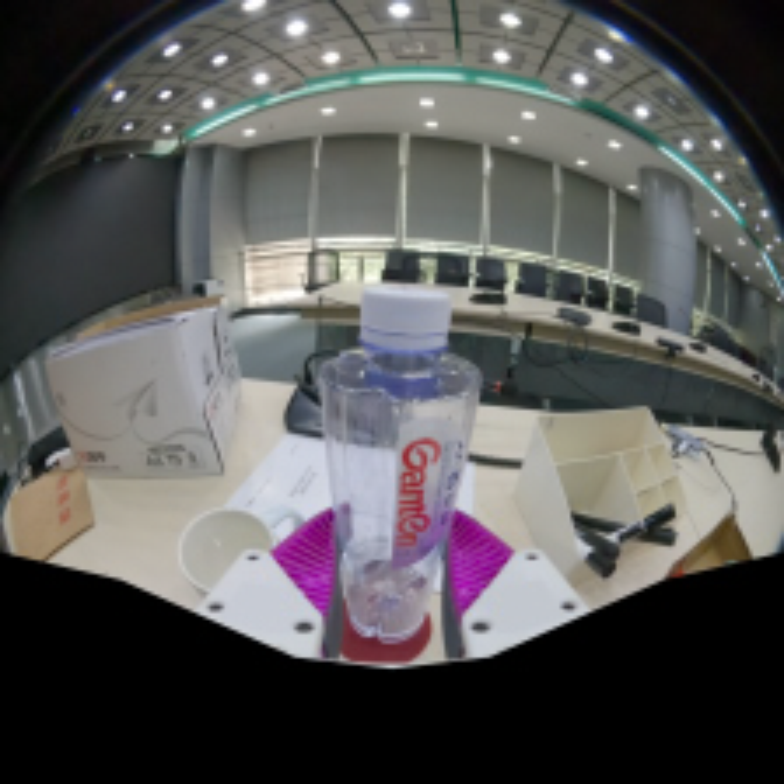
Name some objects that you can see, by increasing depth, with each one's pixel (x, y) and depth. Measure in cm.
- white mug: [215, 540], 20.0 cm
- beige desk organizer: [607, 463], 28.7 cm
- white paper sheet: [295, 474], 38.9 cm
- black office chair: [530, 278], 394.3 cm
- black office chair: [568, 285], 408.1 cm
- black office chair: [400, 267], 416.0 cm
- black office chair: [453, 271], 419.5 cm
- black office chair: [596, 292], 431.2 cm
- black office chair: [491, 274], 432.0 cm
- black office chair: [621, 295], 437.5 cm
- black office chair: [323, 267], 440.2 cm

